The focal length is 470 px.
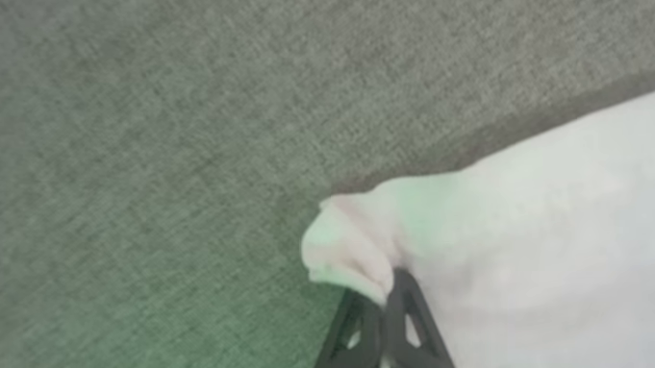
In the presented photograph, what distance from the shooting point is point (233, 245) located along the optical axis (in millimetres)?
100

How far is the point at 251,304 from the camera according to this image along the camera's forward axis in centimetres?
10.1

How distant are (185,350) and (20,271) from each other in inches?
1.41

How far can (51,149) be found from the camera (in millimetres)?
99

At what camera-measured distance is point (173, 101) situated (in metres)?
0.097

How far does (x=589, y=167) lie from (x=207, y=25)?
0.268ft

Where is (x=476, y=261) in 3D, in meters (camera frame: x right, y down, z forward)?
(0.030, 0.016, 0.094)

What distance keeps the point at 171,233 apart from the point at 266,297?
0.90 inches

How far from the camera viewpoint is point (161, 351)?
0.336ft

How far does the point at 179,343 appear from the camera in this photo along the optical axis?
102mm

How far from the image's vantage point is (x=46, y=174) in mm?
99

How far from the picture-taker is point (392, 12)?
0.094 meters

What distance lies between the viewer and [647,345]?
9.3 centimetres

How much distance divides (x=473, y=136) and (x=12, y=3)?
92 mm

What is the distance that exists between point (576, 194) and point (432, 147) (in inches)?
1.26

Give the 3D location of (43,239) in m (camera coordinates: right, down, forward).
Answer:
(-0.056, 0.011, 0.101)

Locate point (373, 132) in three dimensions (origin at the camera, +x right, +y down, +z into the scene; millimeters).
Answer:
(9, -10, 97)
